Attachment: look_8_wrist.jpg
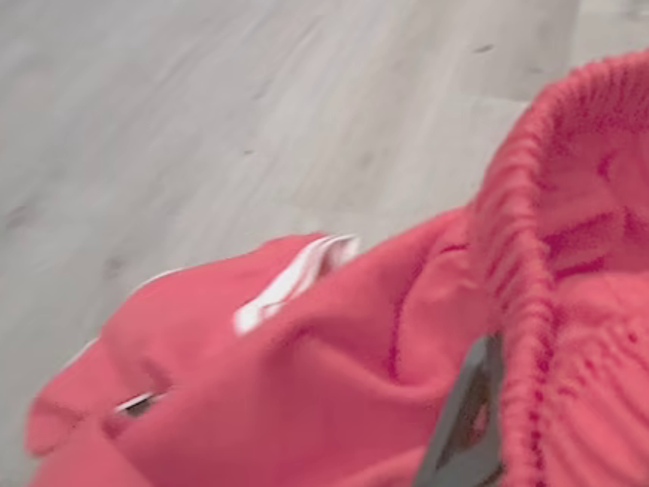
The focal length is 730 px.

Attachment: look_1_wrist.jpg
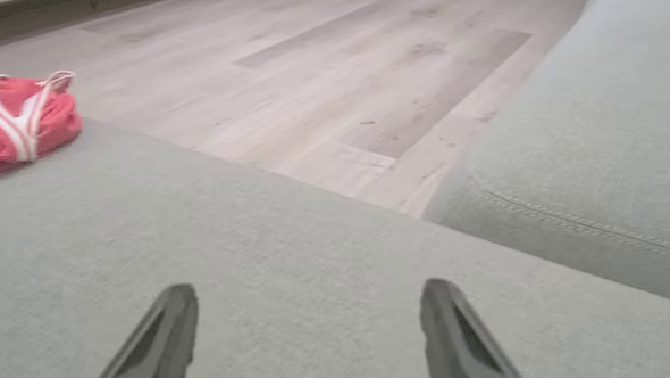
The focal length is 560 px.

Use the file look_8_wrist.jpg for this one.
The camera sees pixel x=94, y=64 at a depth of 1334mm.
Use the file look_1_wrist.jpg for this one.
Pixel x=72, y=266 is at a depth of 321mm.
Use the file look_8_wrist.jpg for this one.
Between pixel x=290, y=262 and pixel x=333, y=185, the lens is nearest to pixel x=290, y=262.
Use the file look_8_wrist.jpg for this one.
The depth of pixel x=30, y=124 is 1229mm.
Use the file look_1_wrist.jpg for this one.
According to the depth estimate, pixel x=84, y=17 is 2289mm from the camera.
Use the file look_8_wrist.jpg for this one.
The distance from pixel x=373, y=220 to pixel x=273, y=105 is 315mm.
